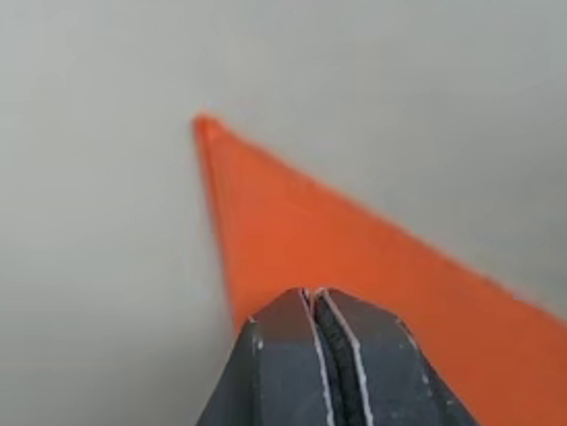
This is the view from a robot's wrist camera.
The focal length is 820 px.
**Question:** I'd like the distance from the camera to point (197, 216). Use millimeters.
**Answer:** Roughly 113 millimeters.

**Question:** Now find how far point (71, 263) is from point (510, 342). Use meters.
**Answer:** Roughly 0.057 meters.

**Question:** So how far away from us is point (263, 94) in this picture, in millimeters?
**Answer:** Roughly 125 millimeters.

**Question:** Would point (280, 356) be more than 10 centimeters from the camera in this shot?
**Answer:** No.

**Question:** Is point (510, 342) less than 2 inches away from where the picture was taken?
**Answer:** No.

